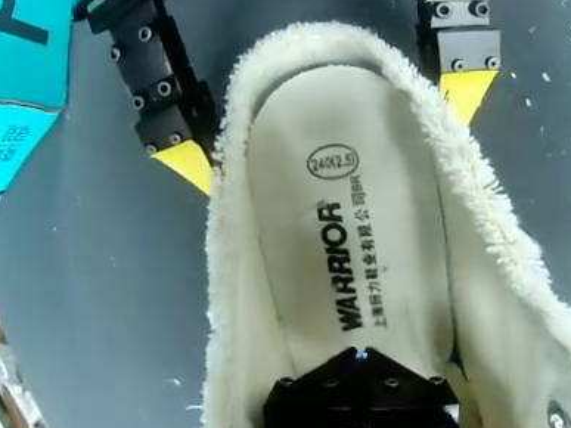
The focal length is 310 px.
measured depth of the spot at x=366, y=385	7.8 cm
viewer distance to the spot at x=468, y=304	8.7 cm
the spot at x=337, y=245 camera depth	10.3 cm
depth at the spot at x=300, y=30	8.3 cm
